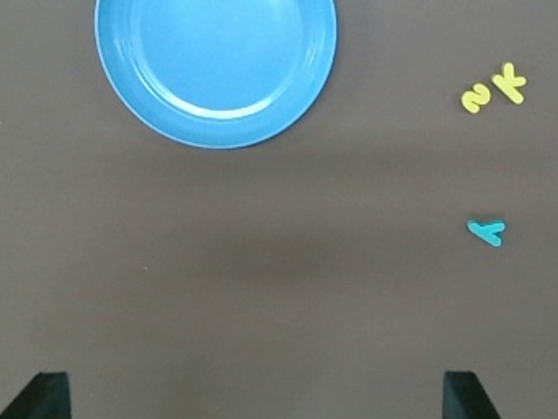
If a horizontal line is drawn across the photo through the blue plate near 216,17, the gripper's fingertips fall below it.
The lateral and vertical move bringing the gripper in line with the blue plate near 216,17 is 60 mm to the left and 139 mm up.
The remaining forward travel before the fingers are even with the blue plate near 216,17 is 381 mm.
